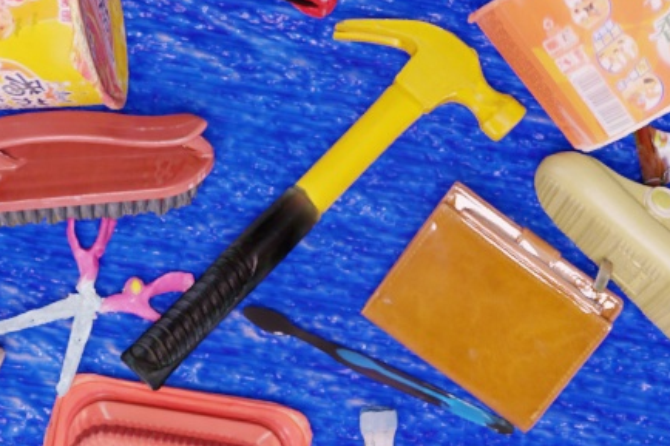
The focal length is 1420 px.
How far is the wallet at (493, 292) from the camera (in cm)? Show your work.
Edges: (405, 247), (577, 371)
Actual size ≈ 13.2 cm
Size in the image = √((577 - 405)² + (371 - 247)²) = 212 px
Depth = focal length × actual size / size in the image = 1420 × 13.2 / 212 = 88.4 cm
